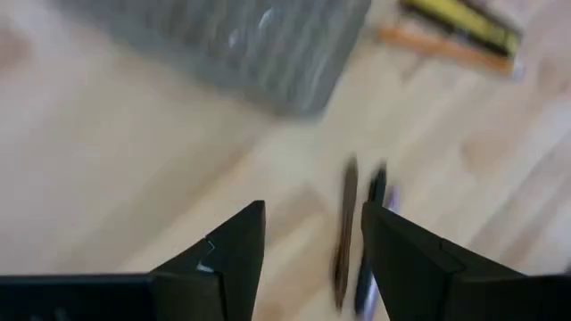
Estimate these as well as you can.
Now determine: the point at (x=95, y=215) or the brown pen at pixel (x=346, y=223), which is farther from the camera?
Answer:
The brown pen at pixel (x=346, y=223), I'd say.
Work out how far the point at (x=210, y=37) is from the camera's viewpoint. A rough figure will do.
Answer:
It's 8 in away.
the camera and the point at (x=399, y=170) more than 5 in apart? Write 1 for yes and 0 for no.
Answer:
1
How far is the point at (x=476, y=185) beyond the point at (x=179, y=205) as seen from the camera? A rough figure will do.
Answer:
Roughly 3 in.
Report the depth value at the point at (x=235, y=238). A rough figure will do.
Answer:
The depth is 3 in.
Estimate depth: the point at (x=56, y=249). A rough figure will do.
Answer:
Its depth is about 8 in.
Tell me the distance between the brown pen at pixel (x=346, y=223) and the point at (x=95, y=215). A rough figure will do.
Answer:
8 in or so.
